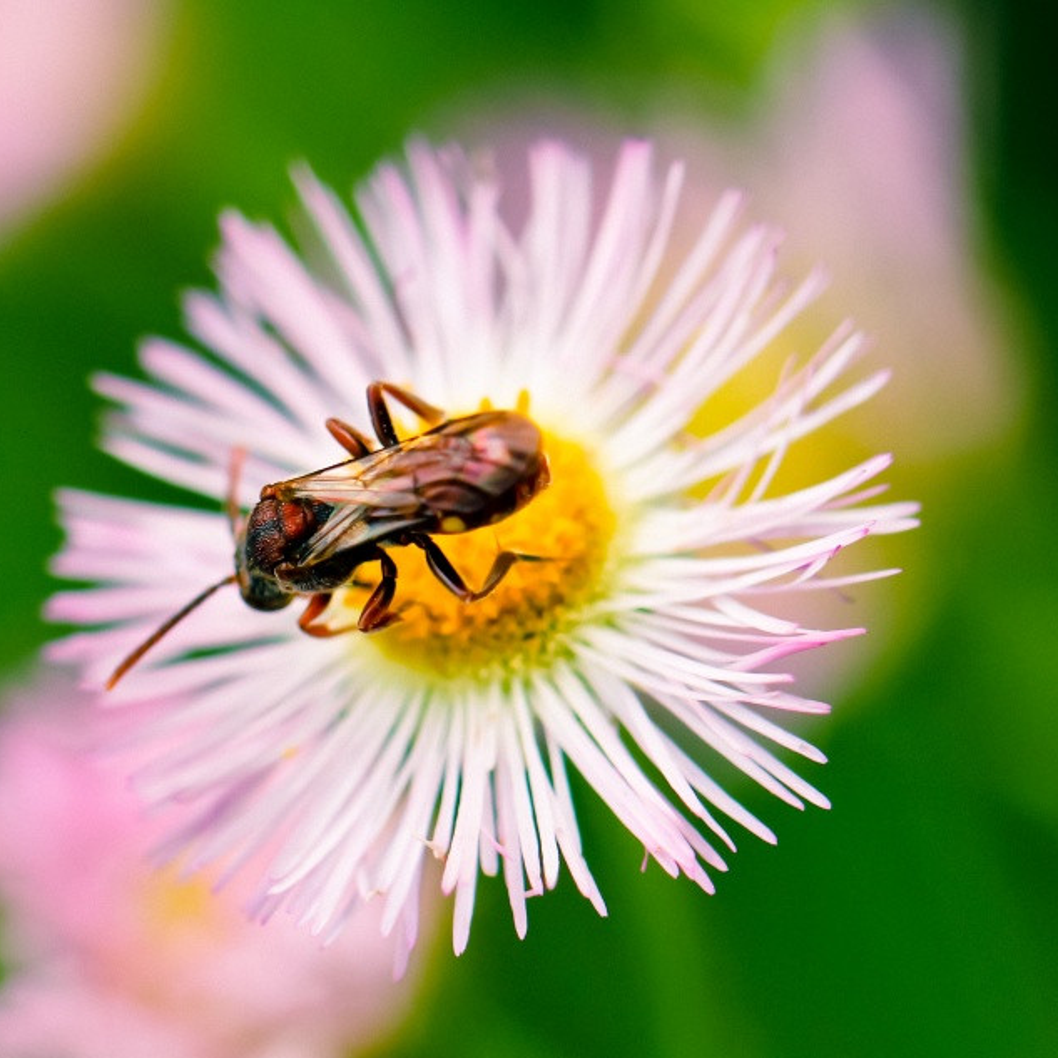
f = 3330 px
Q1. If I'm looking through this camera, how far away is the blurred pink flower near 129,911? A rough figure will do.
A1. 8 cm

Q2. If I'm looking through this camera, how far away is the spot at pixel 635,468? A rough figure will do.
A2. 7 cm

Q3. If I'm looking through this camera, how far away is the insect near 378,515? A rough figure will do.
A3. 7 cm

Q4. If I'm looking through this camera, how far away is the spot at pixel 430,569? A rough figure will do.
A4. 7 cm

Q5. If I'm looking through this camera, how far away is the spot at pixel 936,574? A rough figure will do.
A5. 9 cm

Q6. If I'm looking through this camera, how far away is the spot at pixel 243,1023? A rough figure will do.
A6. 8 cm

